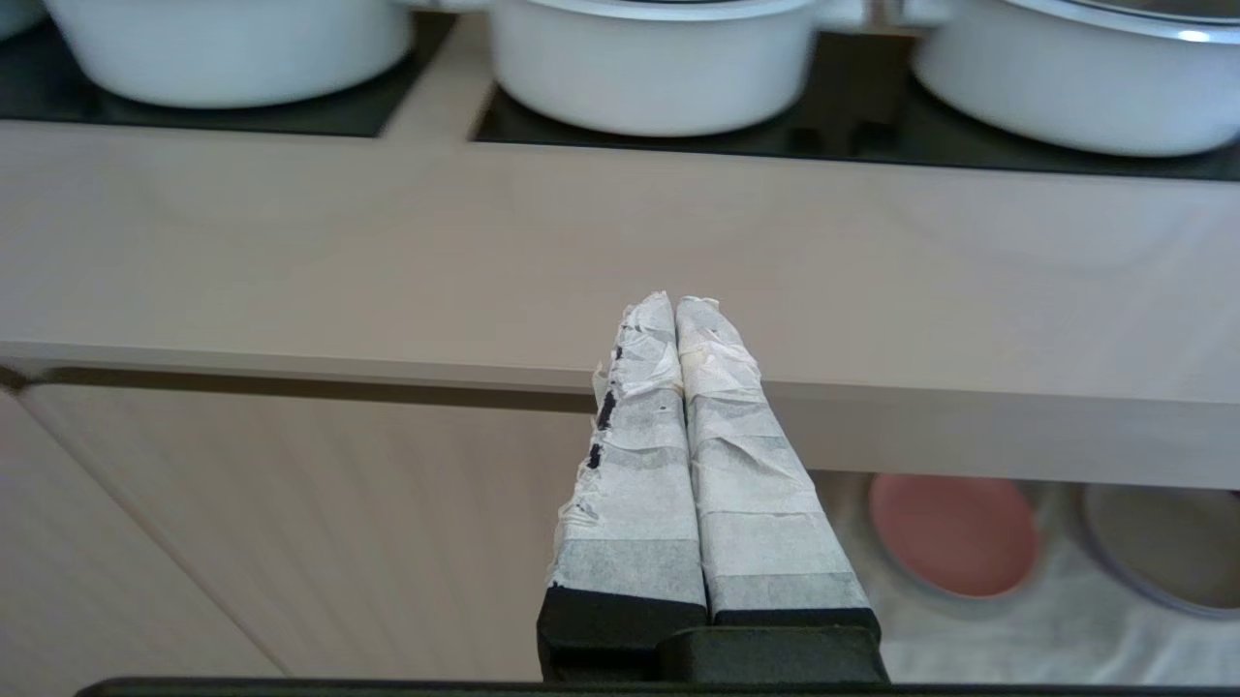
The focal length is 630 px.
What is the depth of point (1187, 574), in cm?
73.5
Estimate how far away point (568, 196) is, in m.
0.493
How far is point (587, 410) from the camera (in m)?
0.379
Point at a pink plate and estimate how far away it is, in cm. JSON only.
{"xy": [953, 521], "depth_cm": 77.2}
